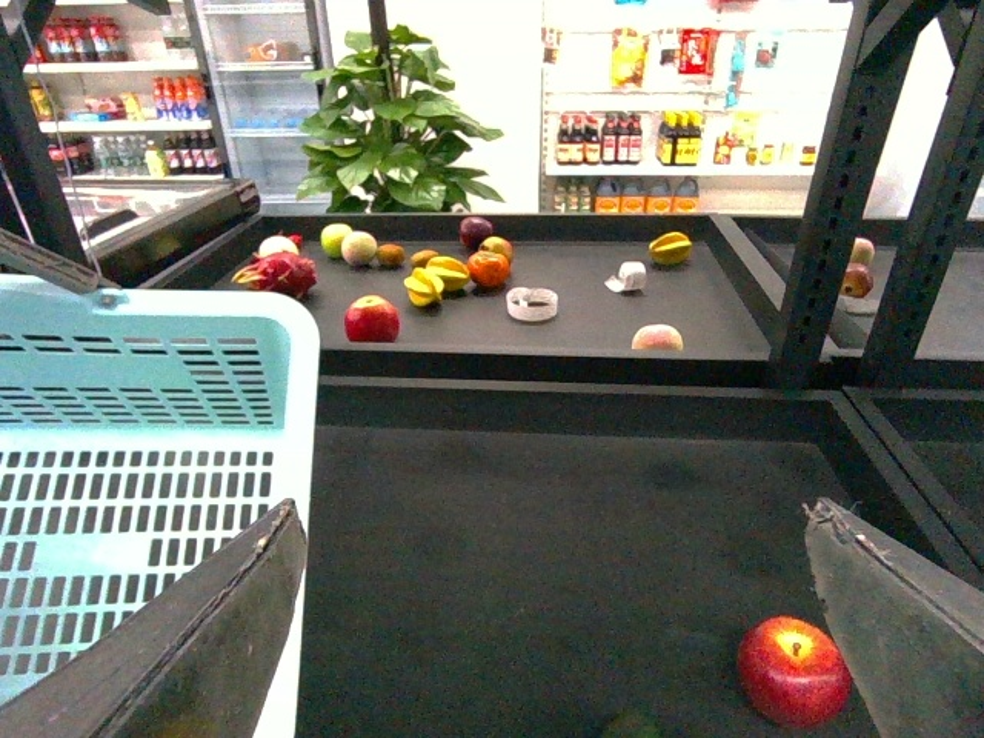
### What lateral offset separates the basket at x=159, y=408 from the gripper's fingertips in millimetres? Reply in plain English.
From here, 250 mm to the left.

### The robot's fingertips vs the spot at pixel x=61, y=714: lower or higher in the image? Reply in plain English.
The robot's fingertips are higher in the image.

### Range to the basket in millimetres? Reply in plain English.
440 mm.

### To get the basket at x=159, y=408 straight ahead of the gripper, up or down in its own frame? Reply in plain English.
Move the gripper down.

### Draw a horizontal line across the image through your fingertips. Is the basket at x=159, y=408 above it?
Yes.

